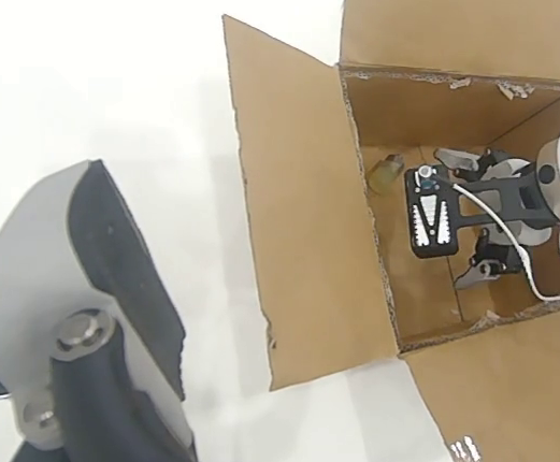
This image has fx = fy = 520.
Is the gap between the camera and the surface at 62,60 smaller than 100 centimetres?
Yep
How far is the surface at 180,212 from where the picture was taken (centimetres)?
Around 51.2 centimetres
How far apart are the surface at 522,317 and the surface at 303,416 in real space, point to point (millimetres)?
Around 221 millimetres
